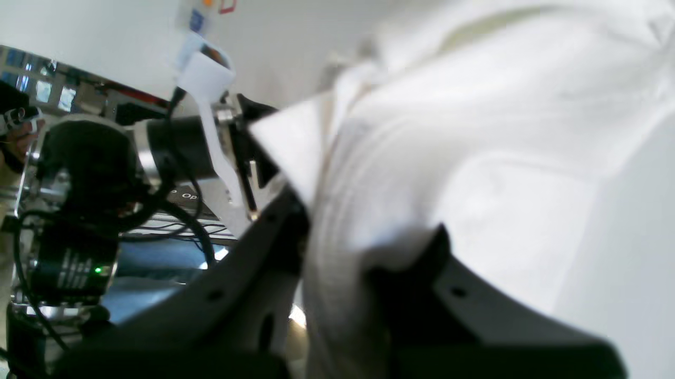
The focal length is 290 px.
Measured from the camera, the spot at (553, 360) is 39 millimetres away.
